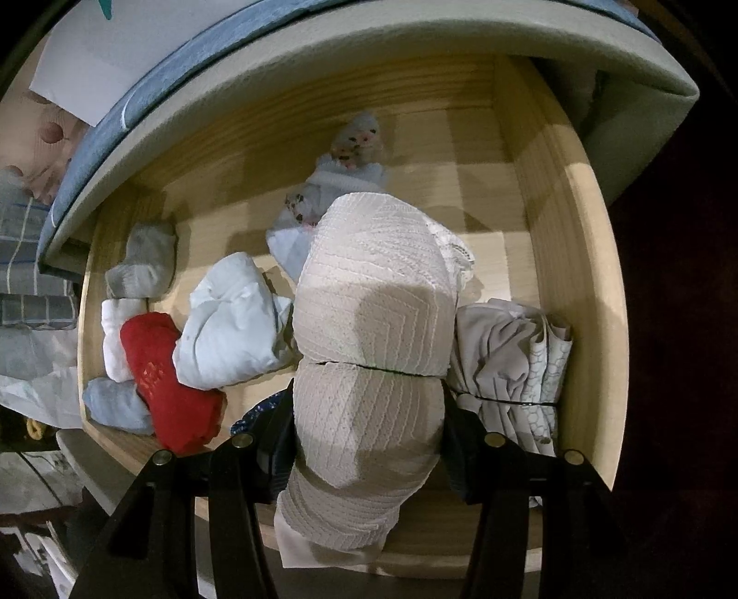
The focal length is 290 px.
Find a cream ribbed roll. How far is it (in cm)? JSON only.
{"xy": [369, 350], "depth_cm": 9.6}
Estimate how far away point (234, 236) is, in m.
0.209
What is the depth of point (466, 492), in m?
0.069
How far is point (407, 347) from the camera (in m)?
0.097
